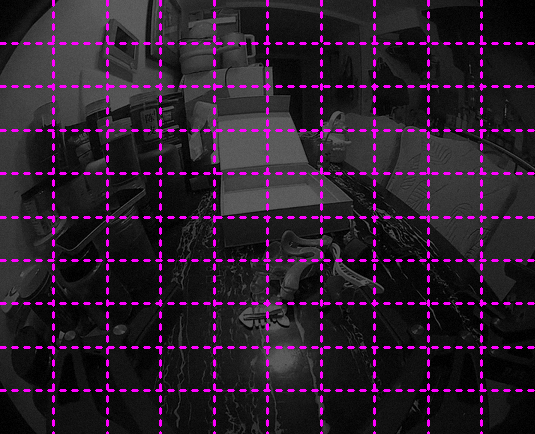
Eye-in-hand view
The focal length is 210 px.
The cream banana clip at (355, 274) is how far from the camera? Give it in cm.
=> 24.1
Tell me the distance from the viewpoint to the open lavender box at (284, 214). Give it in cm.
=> 31.4
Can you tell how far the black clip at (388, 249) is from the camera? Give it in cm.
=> 28.0
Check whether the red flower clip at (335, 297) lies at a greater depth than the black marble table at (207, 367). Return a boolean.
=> true
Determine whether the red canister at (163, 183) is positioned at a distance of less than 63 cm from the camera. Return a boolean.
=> true
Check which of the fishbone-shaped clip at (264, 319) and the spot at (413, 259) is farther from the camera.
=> spot at (413, 259)
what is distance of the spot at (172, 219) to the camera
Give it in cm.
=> 38.5
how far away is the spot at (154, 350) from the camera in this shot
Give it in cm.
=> 6.6
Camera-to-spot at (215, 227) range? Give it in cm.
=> 37.6
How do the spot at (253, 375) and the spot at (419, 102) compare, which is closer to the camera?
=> spot at (253, 375)
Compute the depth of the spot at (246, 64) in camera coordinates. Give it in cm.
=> 90.4
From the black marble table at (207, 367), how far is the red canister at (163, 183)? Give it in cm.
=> 31.7
